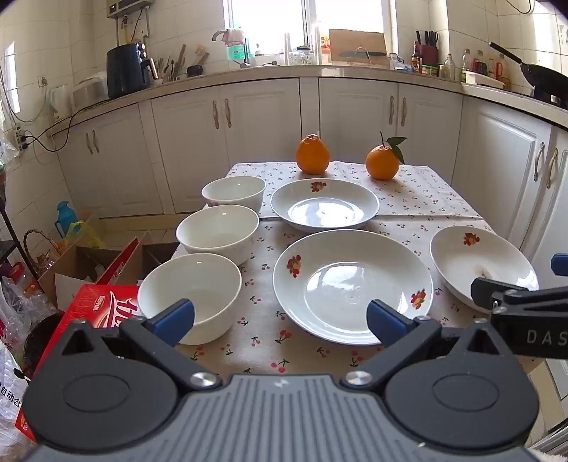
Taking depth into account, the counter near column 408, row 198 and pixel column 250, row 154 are 0.922 m apart.
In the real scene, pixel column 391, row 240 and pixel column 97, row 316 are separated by 0.571 m, point to point.
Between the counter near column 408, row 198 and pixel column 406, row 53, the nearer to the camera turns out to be the counter near column 408, row 198.
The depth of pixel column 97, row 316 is 0.447 m.
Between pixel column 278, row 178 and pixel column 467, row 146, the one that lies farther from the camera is pixel column 467, row 146.
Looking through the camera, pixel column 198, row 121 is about 1.168 m away.
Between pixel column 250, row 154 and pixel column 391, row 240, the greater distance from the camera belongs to pixel column 250, row 154.
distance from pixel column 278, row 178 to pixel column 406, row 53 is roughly 1.463 m
